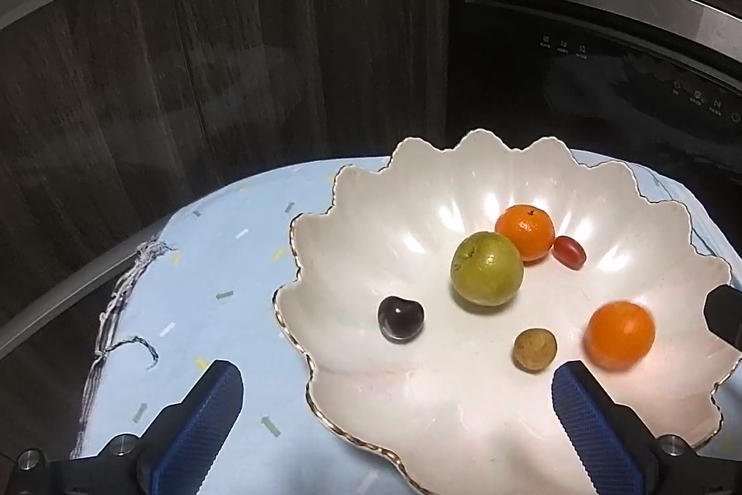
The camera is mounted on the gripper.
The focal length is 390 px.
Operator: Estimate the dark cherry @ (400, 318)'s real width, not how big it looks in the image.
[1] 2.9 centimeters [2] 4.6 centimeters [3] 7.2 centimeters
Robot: 1
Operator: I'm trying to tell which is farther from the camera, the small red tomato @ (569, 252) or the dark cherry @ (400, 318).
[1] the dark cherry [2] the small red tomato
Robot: 2
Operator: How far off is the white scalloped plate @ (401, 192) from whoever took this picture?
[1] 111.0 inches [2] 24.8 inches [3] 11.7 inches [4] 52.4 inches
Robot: 3
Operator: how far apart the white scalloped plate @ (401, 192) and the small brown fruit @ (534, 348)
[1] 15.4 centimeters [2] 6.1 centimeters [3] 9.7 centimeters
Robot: 1
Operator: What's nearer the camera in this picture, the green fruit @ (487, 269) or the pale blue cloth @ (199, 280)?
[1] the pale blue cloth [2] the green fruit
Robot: 2
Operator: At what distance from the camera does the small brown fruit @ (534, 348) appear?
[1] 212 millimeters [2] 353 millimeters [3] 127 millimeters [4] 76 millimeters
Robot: 1
